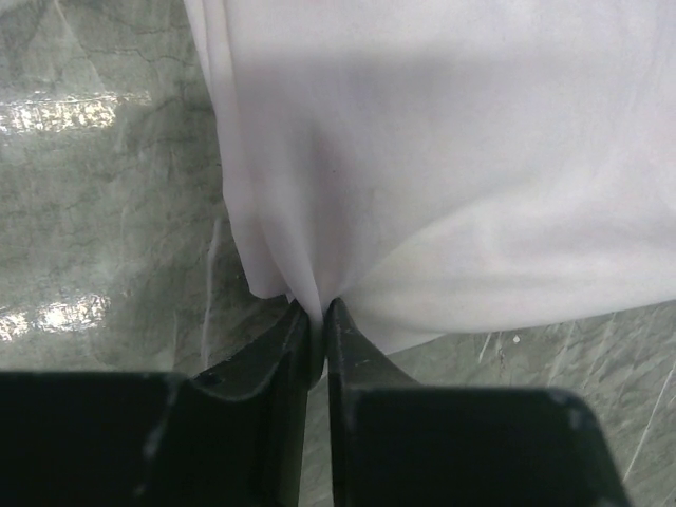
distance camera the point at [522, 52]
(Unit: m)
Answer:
It's about 0.148 metres away.
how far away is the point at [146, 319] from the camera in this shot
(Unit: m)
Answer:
It's roughly 0.138 metres from the lens.
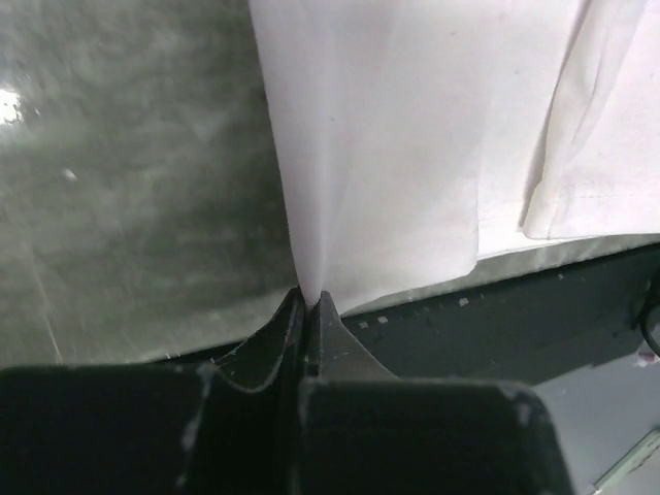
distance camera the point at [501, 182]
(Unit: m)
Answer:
It's about 0.175 metres away.
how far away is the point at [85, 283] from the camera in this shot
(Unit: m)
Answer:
It's roughly 0.134 metres from the lens.
